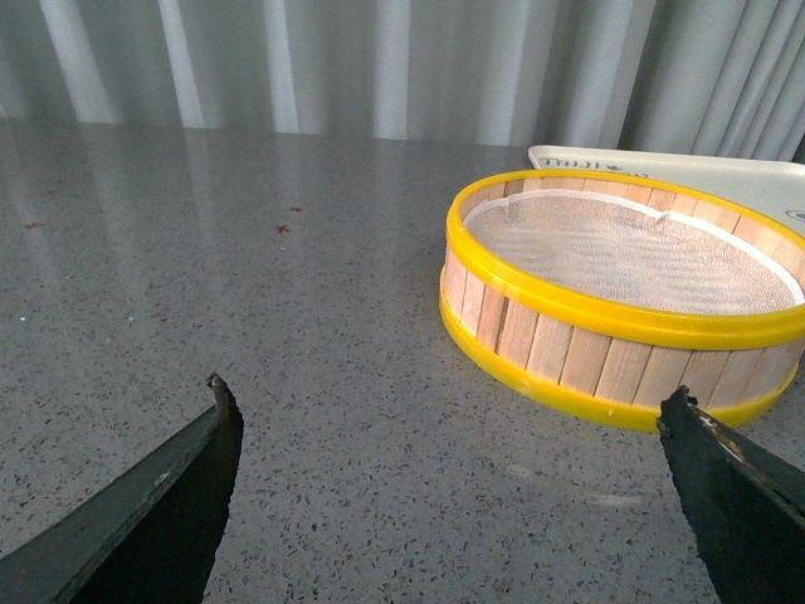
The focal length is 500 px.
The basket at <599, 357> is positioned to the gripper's right.
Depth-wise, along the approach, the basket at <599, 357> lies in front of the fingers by 5 inches.
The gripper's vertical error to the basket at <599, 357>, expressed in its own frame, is 3 inches down.
